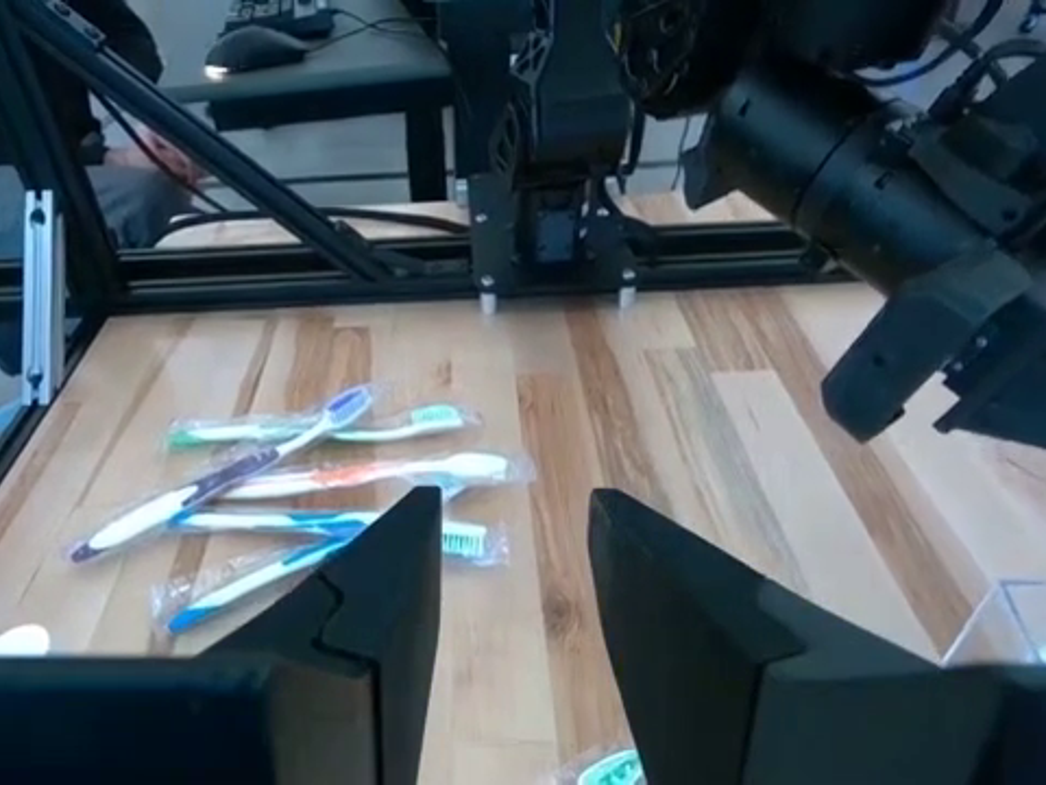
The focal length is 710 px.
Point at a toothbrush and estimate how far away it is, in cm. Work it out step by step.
Position in the image: (171, 504)
Endpoints: (71, 561), (368, 395)
Size in the image = √((368 - 71)² + (561 - 395)²) = 340 px
Physical size ≈ 18.5 cm
Distance = focal length × physical size / size in the image = 710 × 18.5 / 340 = 38.6 cm
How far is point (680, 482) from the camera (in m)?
0.403
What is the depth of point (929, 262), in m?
0.227
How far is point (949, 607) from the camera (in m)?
0.334
